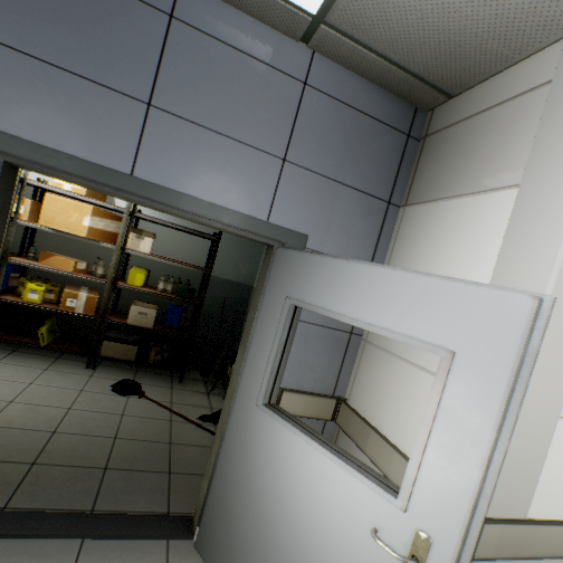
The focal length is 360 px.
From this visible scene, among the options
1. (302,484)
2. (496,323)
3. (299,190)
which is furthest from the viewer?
(299,190)

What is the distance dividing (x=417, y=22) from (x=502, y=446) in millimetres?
1999

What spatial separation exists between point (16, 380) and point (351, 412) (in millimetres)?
3783

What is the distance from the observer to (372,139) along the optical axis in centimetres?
249

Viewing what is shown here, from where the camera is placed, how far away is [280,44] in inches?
89.4

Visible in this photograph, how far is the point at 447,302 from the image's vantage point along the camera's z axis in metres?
1.41

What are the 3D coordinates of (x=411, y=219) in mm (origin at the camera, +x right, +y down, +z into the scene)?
(894, -415, 2417)

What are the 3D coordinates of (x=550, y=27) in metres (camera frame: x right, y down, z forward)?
(1.22, -1.14, 1.62)

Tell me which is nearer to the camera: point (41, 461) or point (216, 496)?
point (216, 496)

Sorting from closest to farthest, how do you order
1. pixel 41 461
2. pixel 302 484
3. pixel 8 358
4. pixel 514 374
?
pixel 514 374, pixel 302 484, pixel 41 461, pixel 8 358

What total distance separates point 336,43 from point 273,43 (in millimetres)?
383

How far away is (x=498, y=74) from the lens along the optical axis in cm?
201

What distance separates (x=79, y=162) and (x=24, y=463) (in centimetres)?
230

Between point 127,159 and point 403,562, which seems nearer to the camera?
point 403,562

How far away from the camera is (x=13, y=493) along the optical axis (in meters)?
2.42

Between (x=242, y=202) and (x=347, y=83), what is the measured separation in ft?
3.47

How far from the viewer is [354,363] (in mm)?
2595

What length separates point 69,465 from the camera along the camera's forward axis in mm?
2835

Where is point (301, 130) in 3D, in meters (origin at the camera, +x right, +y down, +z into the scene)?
(0.13, -0.96, 2.35)

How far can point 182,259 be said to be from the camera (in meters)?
5.83

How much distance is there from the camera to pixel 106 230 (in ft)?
16.5

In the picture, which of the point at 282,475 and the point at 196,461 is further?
the point at 196,461

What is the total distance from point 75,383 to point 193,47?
3880 millimetres
